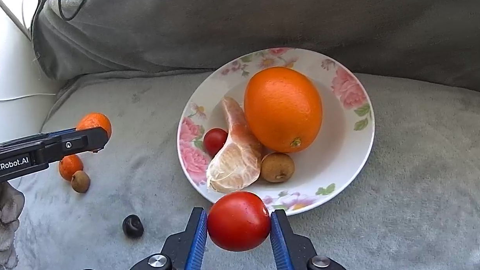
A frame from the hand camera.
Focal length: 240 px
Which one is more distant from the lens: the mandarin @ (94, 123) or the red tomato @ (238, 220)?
That would be the mandarin.
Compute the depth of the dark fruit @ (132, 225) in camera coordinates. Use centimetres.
Roughly 21 cm from the viewpoint.
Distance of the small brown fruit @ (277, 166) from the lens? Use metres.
Somewhere near 0.19 m.
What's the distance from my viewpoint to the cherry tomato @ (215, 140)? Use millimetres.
That's 210 mm.
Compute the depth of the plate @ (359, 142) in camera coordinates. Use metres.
0.17 m from the camera.
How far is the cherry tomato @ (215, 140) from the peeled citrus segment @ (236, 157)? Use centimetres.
My estimate is 4 cm.
